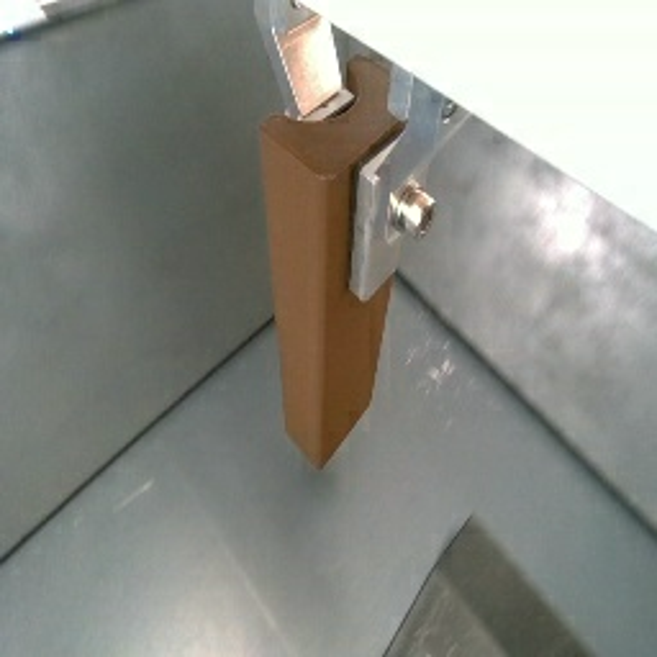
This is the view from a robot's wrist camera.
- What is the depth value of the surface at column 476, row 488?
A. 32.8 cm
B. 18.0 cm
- A
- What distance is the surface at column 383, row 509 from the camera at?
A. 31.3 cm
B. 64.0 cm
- A
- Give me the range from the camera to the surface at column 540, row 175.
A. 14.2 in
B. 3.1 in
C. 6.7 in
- A
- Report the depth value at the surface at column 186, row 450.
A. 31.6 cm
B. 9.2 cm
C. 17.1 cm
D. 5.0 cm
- A
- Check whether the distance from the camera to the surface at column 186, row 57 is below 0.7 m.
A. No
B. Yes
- B
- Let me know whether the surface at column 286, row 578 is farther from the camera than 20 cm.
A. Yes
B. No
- A
